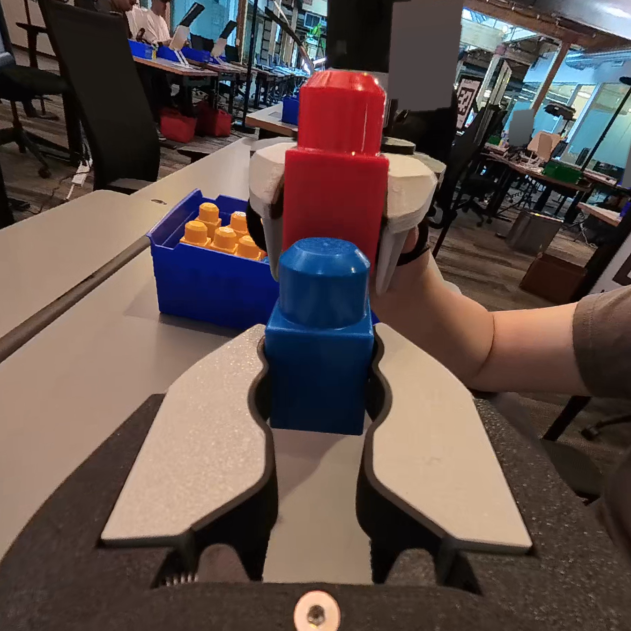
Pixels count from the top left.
Camera distance of the spot at pixel (372, 17)? Answer in a sentence.
As far as I can tell, the spot at pixel (372, 17) is 21.4 cm from the camera.
Range to the spot at pixel (279, 109)? Answer in a sentence.
The camera sees the spot at pixel (279, 109) at a depth of 231.0 cm.
For this image, determine the depth of the spot at pixel (255, 589). Answer in a sentence.
The spot at pixel (255, 589) is at a depth of 4.9 cm.
